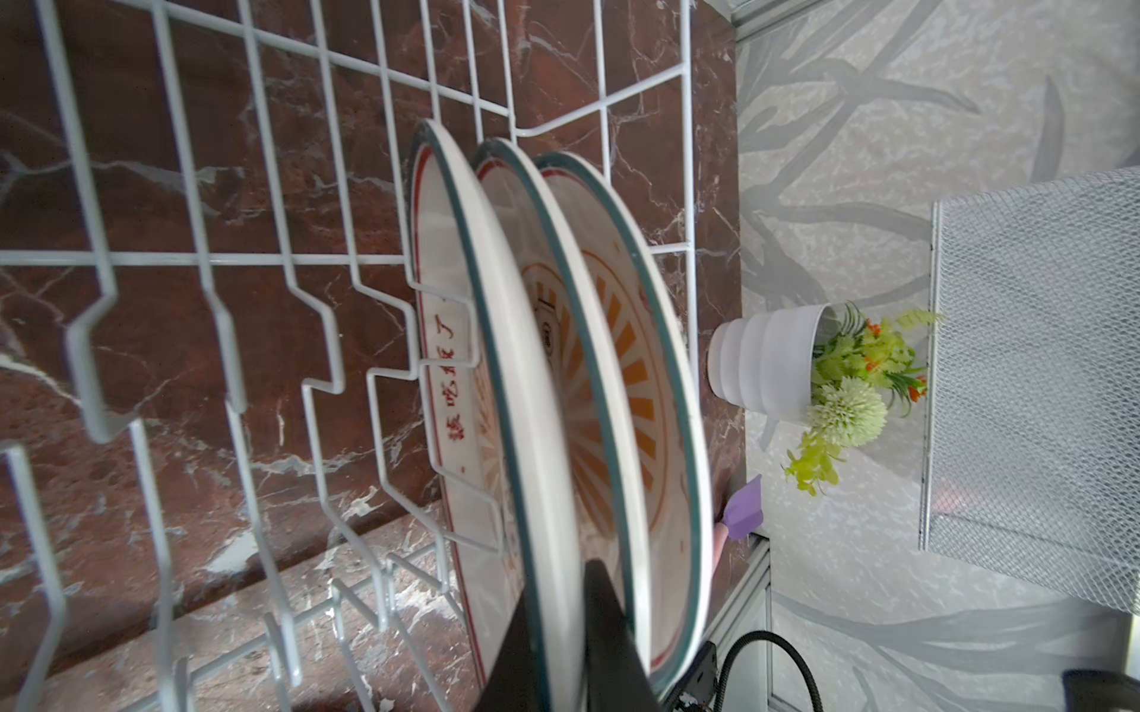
What does the white flowerpot at x=762, y=347 measure across?
(A) 2.4 inches
(B) 4.4 inches
B

In the actual world, the plate at x=615, y=250 is how far from the white flowerpot at x=762, y=347?
(A) 5.0 inches
(B) 8.7 inches
(C) 15.0 inches
C

hey which is further back, the plate at x=615, y=250 or the white flowerpot at x=762, y=347
(A) the white flowerpot
(B) the plate
A

